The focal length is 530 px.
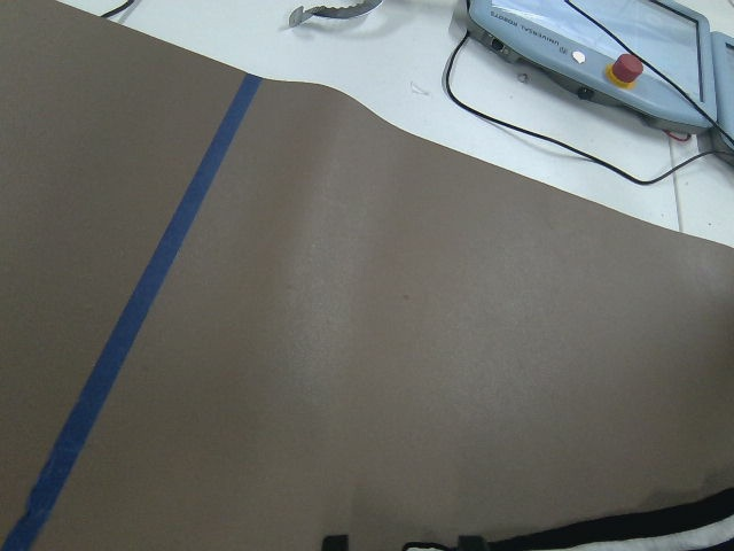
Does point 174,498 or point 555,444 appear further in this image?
point 555,444

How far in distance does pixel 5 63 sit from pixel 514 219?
0.300 m

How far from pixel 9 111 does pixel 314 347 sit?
198mm

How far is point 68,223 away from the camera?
253mm

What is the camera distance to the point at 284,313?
0.261 meters

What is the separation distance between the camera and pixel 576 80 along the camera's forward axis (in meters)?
0.563

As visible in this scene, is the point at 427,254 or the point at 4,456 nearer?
the point at 4,456

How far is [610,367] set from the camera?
11.76 inches

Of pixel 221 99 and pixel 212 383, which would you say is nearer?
pixel 212 383

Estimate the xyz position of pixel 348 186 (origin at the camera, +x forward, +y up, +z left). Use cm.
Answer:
(30.8, 5.3, 1.1)

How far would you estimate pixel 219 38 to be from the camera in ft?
1.596

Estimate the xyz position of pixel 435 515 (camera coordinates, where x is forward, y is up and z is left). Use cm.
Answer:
(23.5, -10.5, -3.0)

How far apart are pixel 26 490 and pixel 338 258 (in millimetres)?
167

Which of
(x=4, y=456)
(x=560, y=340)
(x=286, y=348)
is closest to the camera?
(x=4, y=456)

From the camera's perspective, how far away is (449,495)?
0.791 ft

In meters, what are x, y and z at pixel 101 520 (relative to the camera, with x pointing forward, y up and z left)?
(0.201, -0.091, 0.101)

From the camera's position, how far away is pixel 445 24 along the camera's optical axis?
0.585 m

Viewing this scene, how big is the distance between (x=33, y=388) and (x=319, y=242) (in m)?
0.145

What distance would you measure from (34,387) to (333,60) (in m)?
0.402

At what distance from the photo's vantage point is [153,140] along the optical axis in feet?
0.941

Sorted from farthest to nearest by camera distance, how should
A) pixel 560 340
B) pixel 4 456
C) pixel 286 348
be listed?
pixel 560 340
pixel 286 348
pixel 4 456

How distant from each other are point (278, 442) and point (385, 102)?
36.5 centimetres

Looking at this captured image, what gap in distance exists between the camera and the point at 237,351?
24.6 cm
